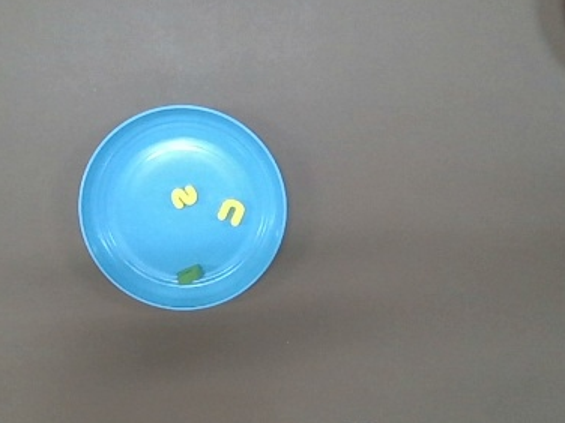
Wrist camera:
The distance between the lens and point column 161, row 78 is 55.0 centimetres.
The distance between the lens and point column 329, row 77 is 57.2 centimetres.
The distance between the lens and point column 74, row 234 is 56.0 centimetres.
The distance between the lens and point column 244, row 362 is 60.3 centimetres.
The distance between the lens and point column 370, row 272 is 60.7 centimetres.
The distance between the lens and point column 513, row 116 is 60.4 centimetres.
